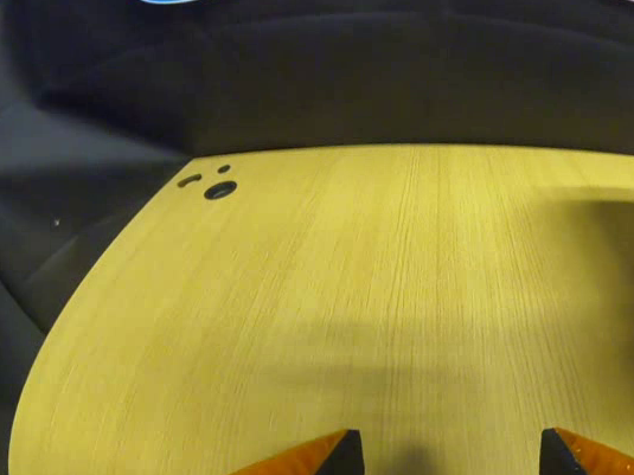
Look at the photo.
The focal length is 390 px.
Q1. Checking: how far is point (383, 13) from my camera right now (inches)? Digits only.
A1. 15.7

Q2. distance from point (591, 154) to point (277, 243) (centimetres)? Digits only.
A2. 51.3

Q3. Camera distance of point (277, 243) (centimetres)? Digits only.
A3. 44.1

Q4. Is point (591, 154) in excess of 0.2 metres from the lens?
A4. Yes

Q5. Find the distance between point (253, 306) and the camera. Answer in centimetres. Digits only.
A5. 36.5

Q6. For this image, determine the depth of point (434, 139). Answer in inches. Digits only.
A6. 21.5

